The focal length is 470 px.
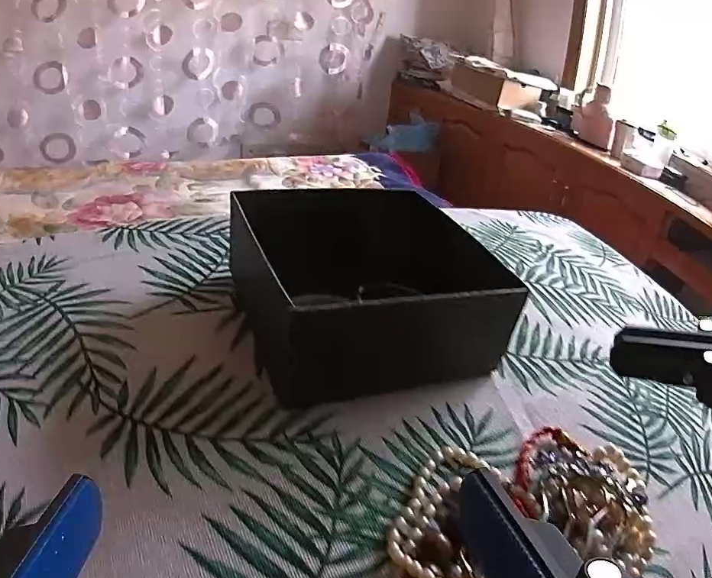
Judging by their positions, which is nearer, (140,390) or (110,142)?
(140,390)

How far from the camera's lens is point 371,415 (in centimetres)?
21.8

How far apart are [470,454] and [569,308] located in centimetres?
19.7

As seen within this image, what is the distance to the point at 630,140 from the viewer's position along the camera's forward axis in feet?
4.702

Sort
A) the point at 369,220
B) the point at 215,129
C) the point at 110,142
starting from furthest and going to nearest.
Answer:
the point at 215,129 → the point at 110,142 → the point at 369,220

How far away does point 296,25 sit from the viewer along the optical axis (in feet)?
6.212

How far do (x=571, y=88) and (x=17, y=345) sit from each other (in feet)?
7.149

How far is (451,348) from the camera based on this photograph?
0.230 meters

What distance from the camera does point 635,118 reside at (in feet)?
5.018

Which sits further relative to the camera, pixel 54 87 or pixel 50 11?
pixel 54 87

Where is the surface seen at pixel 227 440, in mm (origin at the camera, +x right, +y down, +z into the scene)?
(-54, 65, 189)

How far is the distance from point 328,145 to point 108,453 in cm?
223.7

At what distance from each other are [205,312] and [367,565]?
0.171 meters

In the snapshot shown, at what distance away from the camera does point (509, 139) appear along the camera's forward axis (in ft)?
5.521

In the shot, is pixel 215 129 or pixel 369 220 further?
pixel 215 129

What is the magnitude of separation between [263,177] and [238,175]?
0.071m

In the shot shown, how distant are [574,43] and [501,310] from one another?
208.5 centimetres

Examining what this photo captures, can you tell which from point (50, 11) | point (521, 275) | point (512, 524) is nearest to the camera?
point (512, 524)

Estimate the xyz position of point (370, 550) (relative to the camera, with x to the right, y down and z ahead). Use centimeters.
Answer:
(0.8, 9.7, 15.7)

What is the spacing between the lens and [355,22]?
1987mm

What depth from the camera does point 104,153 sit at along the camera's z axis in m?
1.804

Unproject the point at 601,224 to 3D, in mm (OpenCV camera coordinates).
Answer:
(809, -228, 1385)

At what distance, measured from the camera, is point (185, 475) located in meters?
0.169
